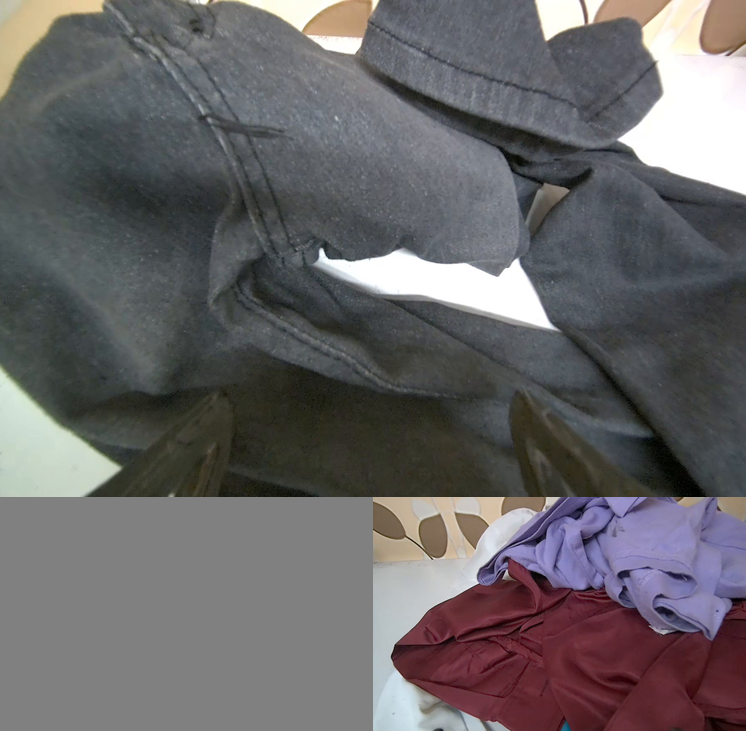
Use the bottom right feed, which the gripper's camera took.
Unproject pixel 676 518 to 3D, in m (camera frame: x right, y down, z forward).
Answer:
(0.113, -0.087, 0.218)

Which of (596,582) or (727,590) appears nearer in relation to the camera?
(727,590)

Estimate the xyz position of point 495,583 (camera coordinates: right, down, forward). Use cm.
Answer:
(-9.2, -4.2, 31.9)

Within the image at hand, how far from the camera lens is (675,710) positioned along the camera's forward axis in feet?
0.478

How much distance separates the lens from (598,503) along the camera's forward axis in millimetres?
245

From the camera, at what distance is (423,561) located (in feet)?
1.572

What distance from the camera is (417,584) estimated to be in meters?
0.403

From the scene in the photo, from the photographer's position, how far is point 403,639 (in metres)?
0.270

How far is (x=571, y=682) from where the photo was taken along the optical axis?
191mm

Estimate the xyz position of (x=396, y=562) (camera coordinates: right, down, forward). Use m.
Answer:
(-0.367, -0.108, 0.490)

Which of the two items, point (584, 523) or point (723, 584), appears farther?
point (584, 523)

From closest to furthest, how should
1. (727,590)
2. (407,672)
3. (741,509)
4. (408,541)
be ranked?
(727,590) → (407,672) → (741,509) → (408,541)

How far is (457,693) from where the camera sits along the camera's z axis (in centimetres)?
21.4

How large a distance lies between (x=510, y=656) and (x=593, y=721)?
0.111m

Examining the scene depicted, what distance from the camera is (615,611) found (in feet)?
0.723

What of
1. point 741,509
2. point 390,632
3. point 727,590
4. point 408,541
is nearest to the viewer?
point 727,590

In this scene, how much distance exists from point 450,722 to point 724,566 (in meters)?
0.284

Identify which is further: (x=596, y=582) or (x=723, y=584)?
(x=596, y=582)

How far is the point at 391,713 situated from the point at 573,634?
0.192 metres

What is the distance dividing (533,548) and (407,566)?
0.346 m

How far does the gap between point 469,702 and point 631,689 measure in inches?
5.80

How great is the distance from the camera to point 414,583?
407 mm

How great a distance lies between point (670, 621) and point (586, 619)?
0.263 ft
